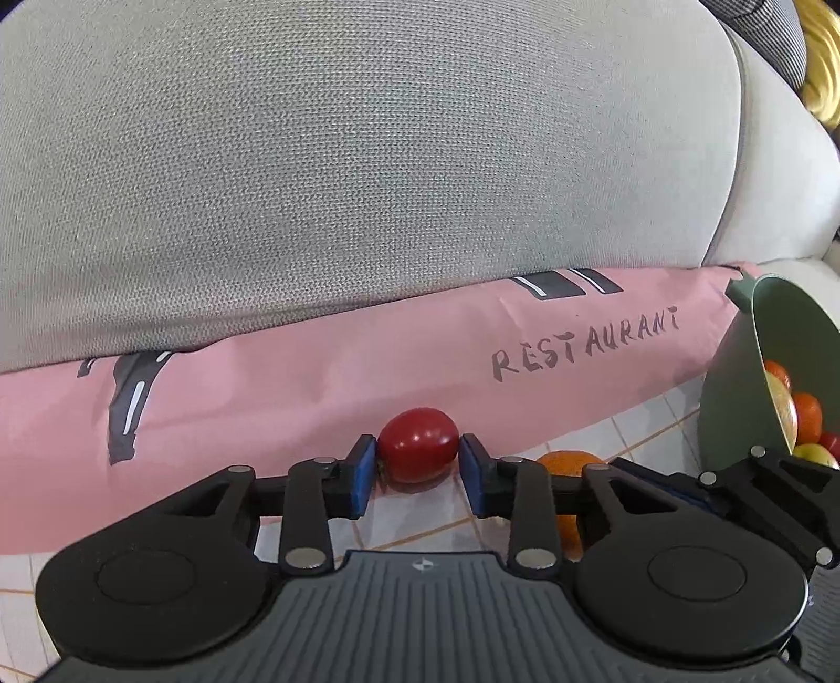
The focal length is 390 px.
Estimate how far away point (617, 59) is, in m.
0.19
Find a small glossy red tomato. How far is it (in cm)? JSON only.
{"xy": [417, 444], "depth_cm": 14.0}
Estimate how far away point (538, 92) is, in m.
0.19
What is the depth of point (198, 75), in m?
0.13
